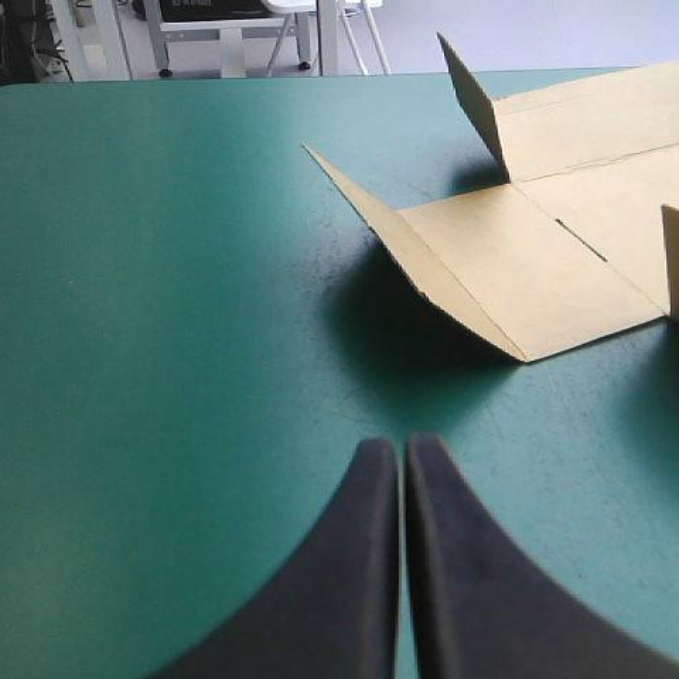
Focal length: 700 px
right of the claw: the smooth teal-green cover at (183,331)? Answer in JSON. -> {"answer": false}
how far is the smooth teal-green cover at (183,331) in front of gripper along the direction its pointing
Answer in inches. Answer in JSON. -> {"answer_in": 11.4}
